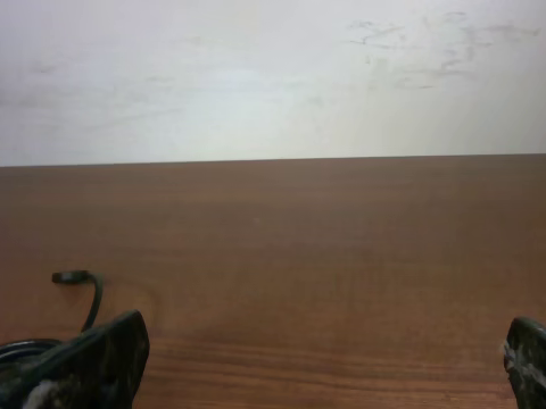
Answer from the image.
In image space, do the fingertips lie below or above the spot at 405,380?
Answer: The fingertips appear above the spot at 405,380 in the picture.
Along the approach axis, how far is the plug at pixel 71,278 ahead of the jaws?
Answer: 24.6 centimetres.
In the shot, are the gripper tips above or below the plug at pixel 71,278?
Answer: The gripper tips appear below the plug at pixel 71,278 in the shot.
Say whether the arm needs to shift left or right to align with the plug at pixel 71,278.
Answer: My answer: left.
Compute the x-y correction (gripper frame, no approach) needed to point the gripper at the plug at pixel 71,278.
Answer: It's 27.5 centimetres left and 16.3 centimetres down.
